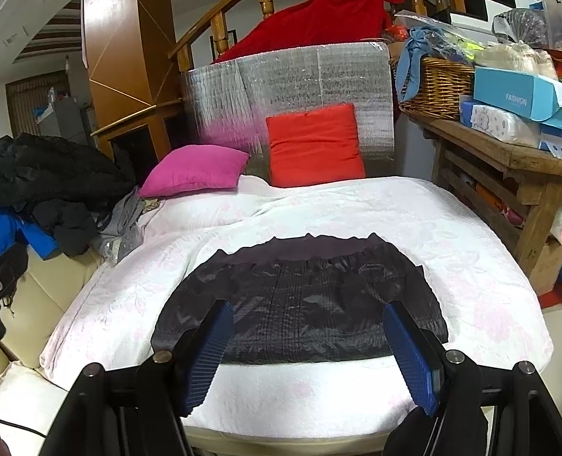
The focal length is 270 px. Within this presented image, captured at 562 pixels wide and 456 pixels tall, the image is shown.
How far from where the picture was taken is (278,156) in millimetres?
1146

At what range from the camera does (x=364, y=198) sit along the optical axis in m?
0.86

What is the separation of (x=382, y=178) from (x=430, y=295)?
70.0 centimetres

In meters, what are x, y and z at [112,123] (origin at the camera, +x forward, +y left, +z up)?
(1.049, 0.834, 0.507)

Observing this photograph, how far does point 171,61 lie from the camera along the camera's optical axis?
1134 mm

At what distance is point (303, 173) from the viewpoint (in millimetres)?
1086

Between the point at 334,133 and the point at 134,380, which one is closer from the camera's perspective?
the point at 134,380

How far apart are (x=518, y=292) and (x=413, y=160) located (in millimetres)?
994

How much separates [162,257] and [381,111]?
1.10m

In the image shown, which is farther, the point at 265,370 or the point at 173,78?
the point at 173,78

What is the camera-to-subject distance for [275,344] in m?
0.38

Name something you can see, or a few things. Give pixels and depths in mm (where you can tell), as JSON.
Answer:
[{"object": "blue box", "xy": [522, 97]}, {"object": "dark skirt", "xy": [301, 299], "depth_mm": 443}, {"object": "white quilt", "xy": [453, 229], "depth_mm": 611}]

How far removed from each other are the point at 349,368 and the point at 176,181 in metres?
0.82

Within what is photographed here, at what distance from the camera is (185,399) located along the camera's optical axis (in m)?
0.06

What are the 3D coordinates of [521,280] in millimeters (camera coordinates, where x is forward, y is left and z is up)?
(419, -549, -121)

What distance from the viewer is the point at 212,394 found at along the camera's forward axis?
387mm

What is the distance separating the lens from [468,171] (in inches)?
36.57

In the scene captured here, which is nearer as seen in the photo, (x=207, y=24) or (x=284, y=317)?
(x=284, y=317)
